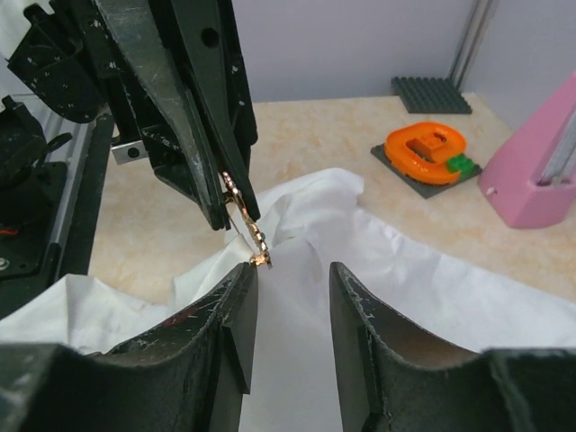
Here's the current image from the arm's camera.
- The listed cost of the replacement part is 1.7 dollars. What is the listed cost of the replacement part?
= 1.7 dollars
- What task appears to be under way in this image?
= The robot appears to be handling a small decorative item above a piece of fabric.
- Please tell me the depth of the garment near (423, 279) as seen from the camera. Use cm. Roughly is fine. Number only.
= 46
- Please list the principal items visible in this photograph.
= Robot arm, black gripper fingers, white cloth, gold-coloured item, orange object, pink object, dark ridged mats, table
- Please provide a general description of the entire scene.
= A black robotic arm enters from the upper left and holds a small gold-coloured item over white cloth spread on a wood-toned table. Two dark gripper fingers extend from the bottom edge of the view. An orange object with a green part rests on a dark mat in the background, with a pink object at the right.
